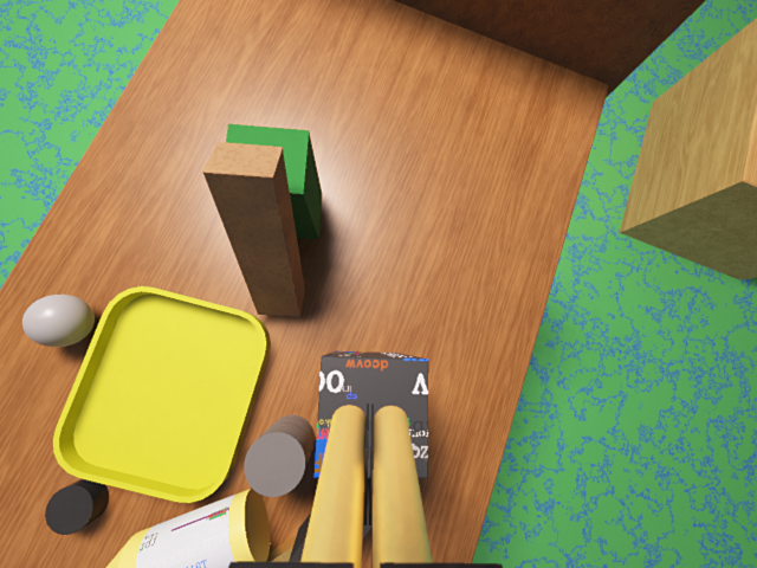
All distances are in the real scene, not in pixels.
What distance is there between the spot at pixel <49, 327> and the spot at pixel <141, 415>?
129 mm
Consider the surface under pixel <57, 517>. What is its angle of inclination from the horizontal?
0°
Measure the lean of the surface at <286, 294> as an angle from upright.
27°
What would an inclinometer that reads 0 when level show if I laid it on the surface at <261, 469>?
0°
